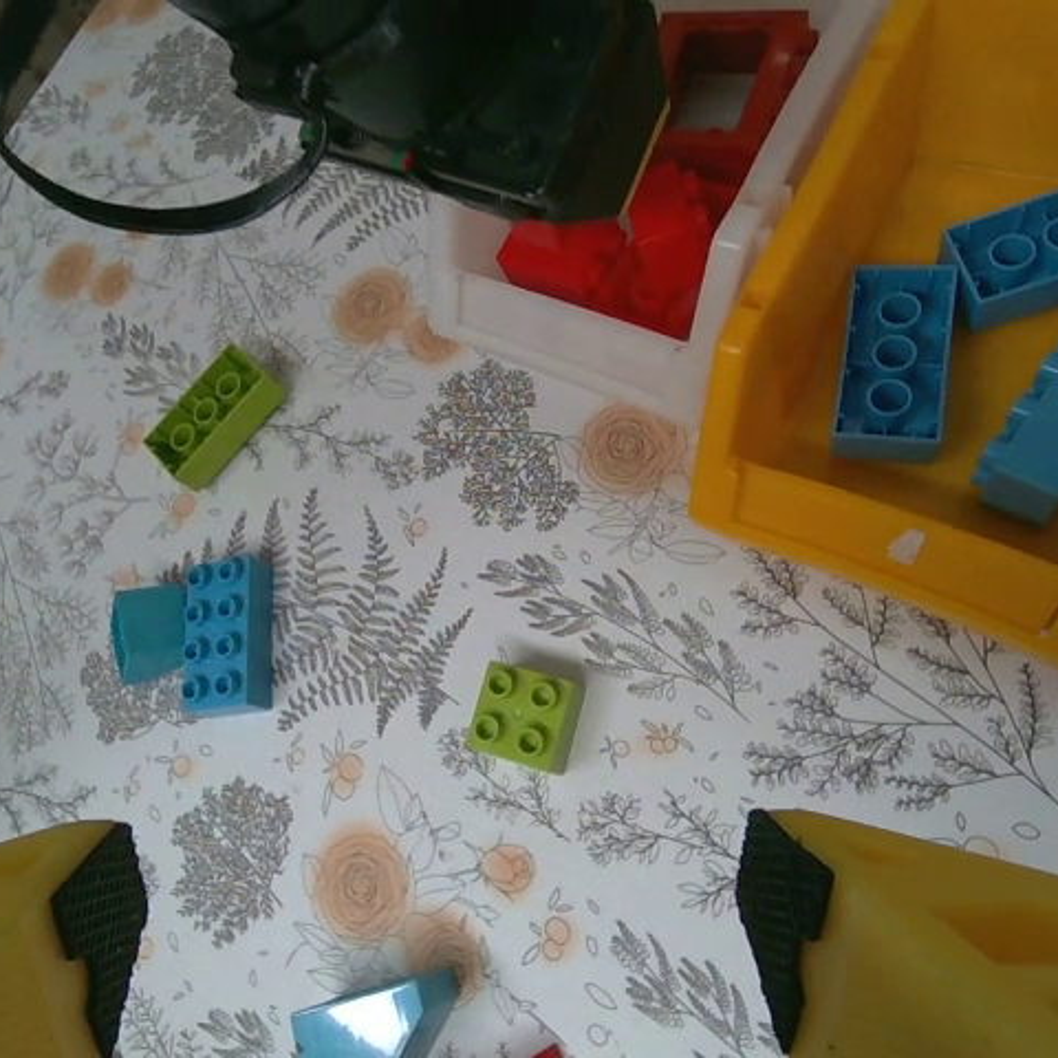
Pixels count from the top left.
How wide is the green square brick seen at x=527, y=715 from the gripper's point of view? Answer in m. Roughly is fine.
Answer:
0.03 m.
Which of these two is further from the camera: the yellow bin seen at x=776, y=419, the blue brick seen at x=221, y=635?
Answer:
The blue brick.
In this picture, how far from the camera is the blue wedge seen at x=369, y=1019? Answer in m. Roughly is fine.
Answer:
0.27 m.
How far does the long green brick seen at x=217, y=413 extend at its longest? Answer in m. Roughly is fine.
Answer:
0.06 m.
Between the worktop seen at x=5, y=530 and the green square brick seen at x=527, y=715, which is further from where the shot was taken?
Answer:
The worktop.
